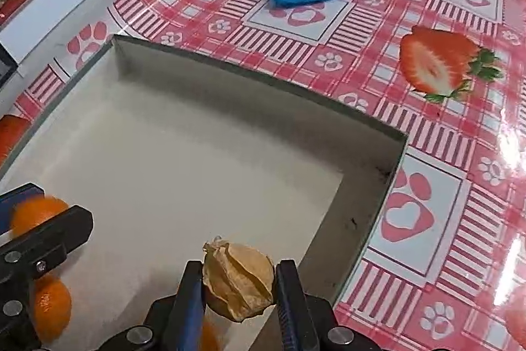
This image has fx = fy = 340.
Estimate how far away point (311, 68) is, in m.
0.220
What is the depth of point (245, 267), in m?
0.107
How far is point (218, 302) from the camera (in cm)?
10.8
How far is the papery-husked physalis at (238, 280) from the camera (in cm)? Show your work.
Actual size ≈ 2.7 cm
Edge pixels: (238, 243), (238, 322)
Apparent size = 322 - 243 = 79 px
Distance = focal length × actual size / apparent size = 340 × 2.7 / 79 = 11.6 cm
